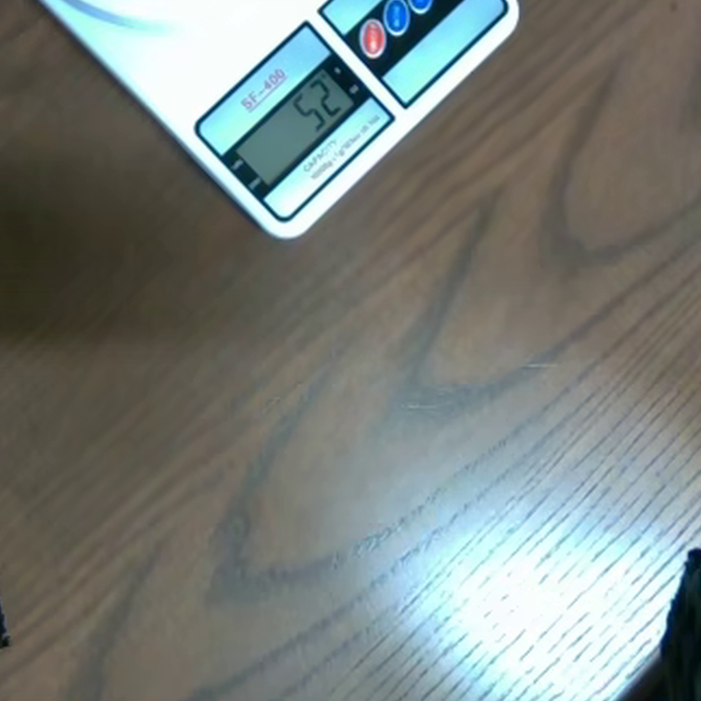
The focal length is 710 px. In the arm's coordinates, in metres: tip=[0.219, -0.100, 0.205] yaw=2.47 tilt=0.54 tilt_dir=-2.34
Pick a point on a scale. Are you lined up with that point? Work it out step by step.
Scale: at (291, 64)
Going straight down, the gripper lands at: (306, 476)
Offset right in the picture ≈ -0.009 m
Offset up in the picture ≈ 0.174 m
Picture right, in the arm's axes = (cos(yaw), sin(yaw)) = (cos(2.47), sin(2.47)) = (-0.783, 0.622)
Picture up, in the arm's axes = (-sin(yaw), cos(yaw)) = (-0.622, -0.783)
Move = offset right × picture right + offset up × picture up = -0.009 × (-0.783, 0.622) + 0.174 × (-0.622, -0.783) = (-0.101, -0.142) m
Goal = tip + move = (0.219, -0.100) + (-0.101, -0.142) = (0.118, -0.242) m
Distance to move = √((-0.101)² + (-0.142)²) = 0.174 m
Lined up (within 0.02 m)? 0.174 ≥ 0.02, so no
